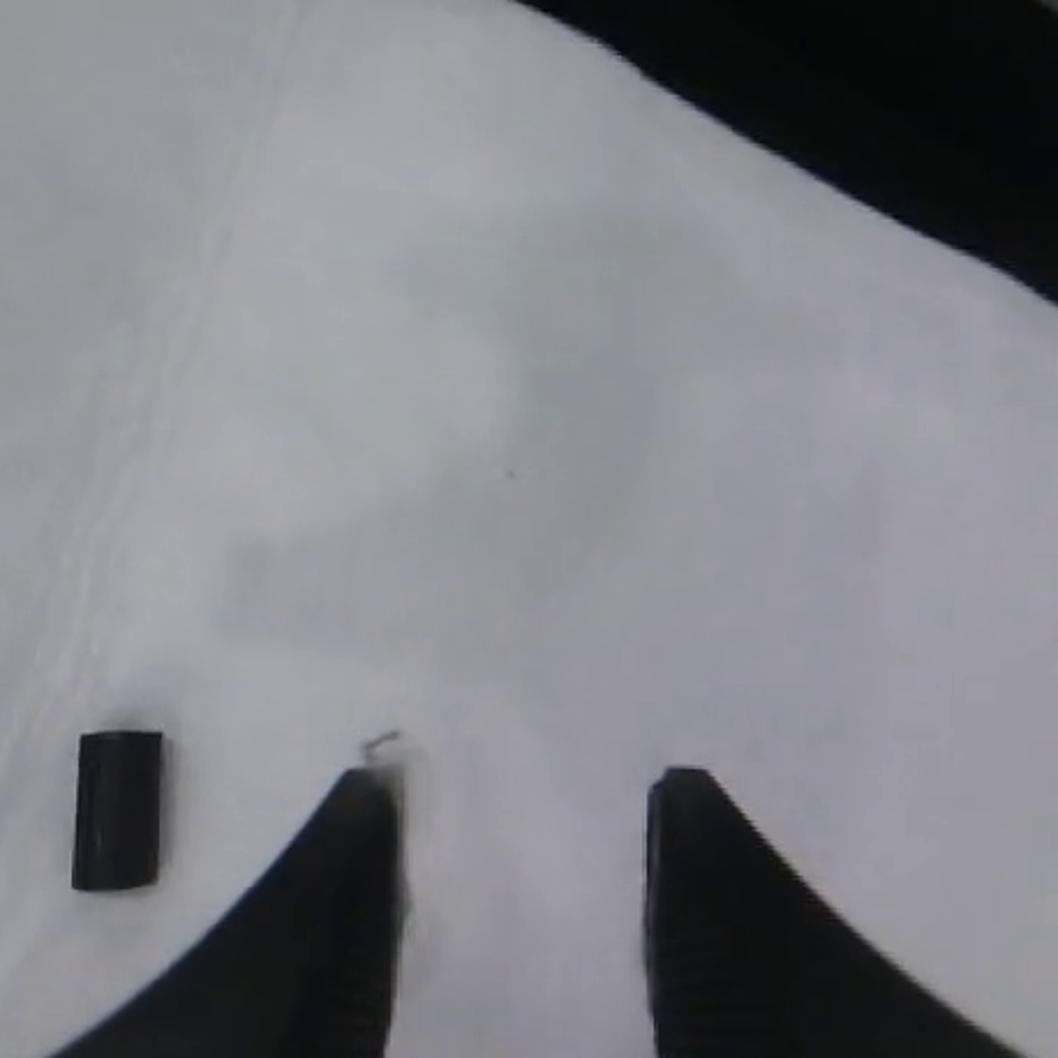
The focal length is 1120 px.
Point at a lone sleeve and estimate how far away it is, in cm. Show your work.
Position in the image: (121, 809)
Endpoints: (114, 889), (124, 730)
Span in the image = √((124 − 114)² + (889 − 730)²) = 159 px
Real span ≈ 3.4 cm
Depth = focal length × real span / span in the image = 1120 × 3.4 / 159 = 23.9 cm
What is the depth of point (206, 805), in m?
0.26
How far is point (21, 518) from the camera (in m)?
0.26
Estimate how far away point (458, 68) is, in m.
0.31
